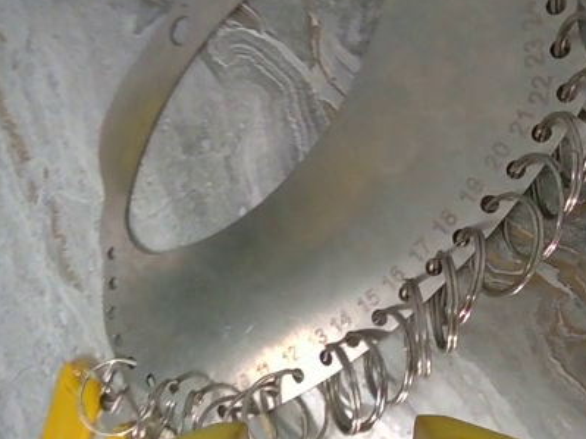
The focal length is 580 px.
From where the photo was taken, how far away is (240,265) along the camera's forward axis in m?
0.167

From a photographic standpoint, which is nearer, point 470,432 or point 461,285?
point 470,432

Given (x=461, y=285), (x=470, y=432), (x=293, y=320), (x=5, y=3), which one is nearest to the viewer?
(x=470, y=432)

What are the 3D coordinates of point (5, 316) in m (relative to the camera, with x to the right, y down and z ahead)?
(-0.109, 0.037, 0.223)

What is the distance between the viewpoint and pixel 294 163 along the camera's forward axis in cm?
15.8

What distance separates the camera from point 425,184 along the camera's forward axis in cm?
13.9

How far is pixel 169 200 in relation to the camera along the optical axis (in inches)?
7.15

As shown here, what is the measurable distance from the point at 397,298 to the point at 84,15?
0.483ft

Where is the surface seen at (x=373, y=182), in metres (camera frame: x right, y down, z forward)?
(0.021, -0.009, 0.146)

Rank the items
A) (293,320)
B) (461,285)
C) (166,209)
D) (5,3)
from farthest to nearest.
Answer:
(5,3)
(166,209)
(293,320)
(461,285)

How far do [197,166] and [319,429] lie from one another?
0.084 metres

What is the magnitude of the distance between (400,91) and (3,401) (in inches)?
7.42

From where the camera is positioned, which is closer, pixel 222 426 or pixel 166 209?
pixel 222 426

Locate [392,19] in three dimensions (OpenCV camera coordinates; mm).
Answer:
(25, -50, 144)

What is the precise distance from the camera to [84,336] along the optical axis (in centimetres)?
20.0

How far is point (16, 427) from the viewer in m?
0.218

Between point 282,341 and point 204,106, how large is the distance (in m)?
0.074

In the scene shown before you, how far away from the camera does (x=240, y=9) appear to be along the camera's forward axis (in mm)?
169

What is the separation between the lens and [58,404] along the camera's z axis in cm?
20.3

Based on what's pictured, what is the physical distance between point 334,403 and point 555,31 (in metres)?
0.105

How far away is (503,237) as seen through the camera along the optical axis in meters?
0.129

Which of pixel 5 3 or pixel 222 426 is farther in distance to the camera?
pixel 5 3

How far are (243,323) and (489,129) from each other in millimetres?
86
